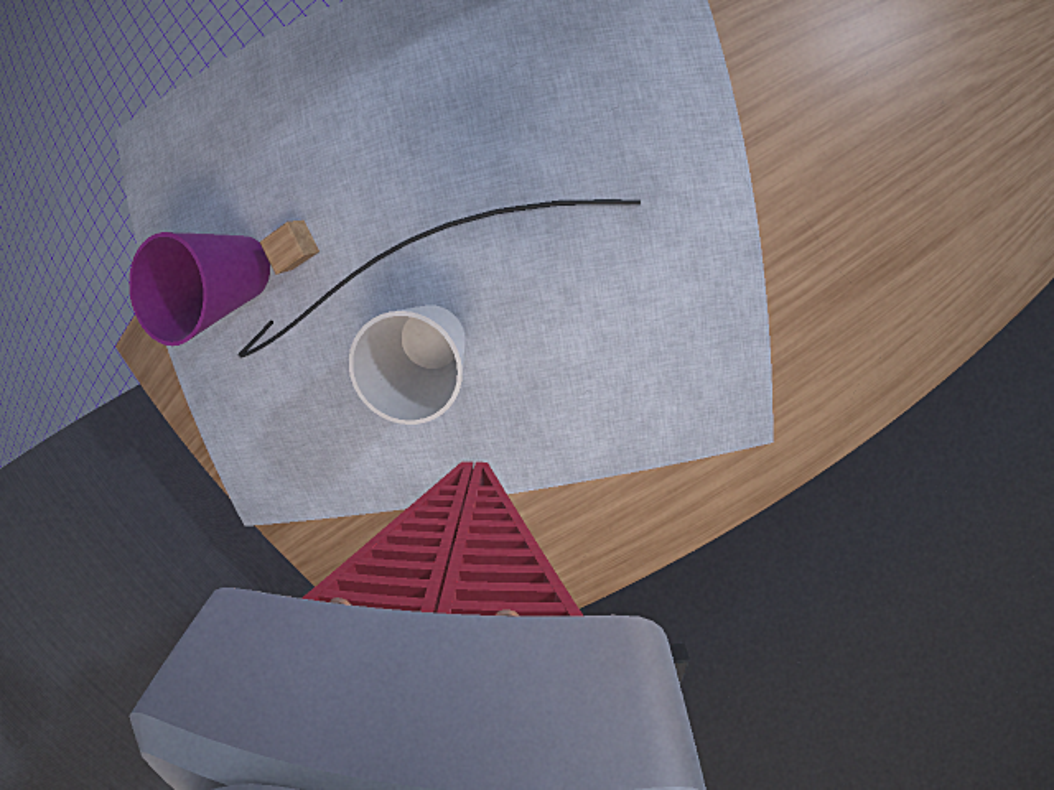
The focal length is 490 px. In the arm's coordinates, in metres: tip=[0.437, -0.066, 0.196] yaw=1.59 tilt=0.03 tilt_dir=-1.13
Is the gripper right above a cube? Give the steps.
Cube: pixel (289, 246)
Where the gripper would land: (514, 337)
Offset right in the image ~ -0.168 m
Offset up in the image ~ 0.080 m
Image right, in the arm's axes = (cos(yaw), sin(yaw)) = (cos(1.59), sin(1.59)) = (-0.019, 1.000)
Image up, in the arm's axes = (-sin(yaw), cos(yaw)) = (-1.000, -0.019)
Move = offset right * image right + offset up * image up = -0.168 * (-0.019, 1.000) + 0.080 * (-1.000, -0.019) = (-0.077, -0.170) m
Goal = tip + move = (0.437, -0.066) + (-0.077, -0.170) = (0.360, -0.236) m
Distance to move = sqrt((-0.077)**2 + (-0.170)**2) = 0.187 m
Lined up (within 0.02 m)? 0.187 >= 0.02, so no
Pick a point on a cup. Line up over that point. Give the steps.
Cup: pixel (409, 364)
Where the gripper would land: (514, 337)
Offset right in the image ~ -0.082 m
Offset up in the image ~ -0.020 m
Image right, in the arm's axes = (cos(yaw), sin(yaw)) = (cos(1.59), sin(1.59)) = (-0.019, 1.000)
Image up, in the arm's axes = (-sin(yaw), cos(yaw)) = (-1.000, -0.019)
Move = offset right * image right + offset up * image up = -0.082 * (-0.019, 1.000) + (-0.020) * (-1.000, -0.019) = (0.022, -0.082) m
Goal = tip + move = (0.437, -0.066) + (0.022, -0.082) = (0.459, -0.148) m
Distance to move = sqrt(0.022**2 + (-0.082)**2) = 0.085 m
Lined up before the move (within 0.02 m)? 0.085 >= 0.02, so no
